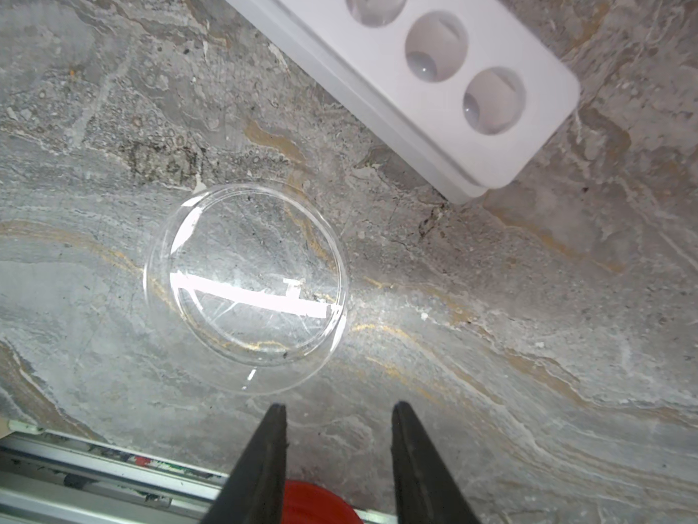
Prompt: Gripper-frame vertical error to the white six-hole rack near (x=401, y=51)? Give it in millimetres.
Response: Move the gripper 86 millimetres up.

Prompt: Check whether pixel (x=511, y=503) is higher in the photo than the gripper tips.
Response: No.

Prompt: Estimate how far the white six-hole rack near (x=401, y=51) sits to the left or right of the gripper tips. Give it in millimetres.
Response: It's 19 millimetres right.

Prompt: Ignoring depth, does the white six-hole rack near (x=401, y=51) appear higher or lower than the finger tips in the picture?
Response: The white six-hole rack near (x=401, y=51) is higher in the picture.

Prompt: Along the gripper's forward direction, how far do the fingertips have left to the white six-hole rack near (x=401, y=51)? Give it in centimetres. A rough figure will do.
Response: 4 centimetres or so.

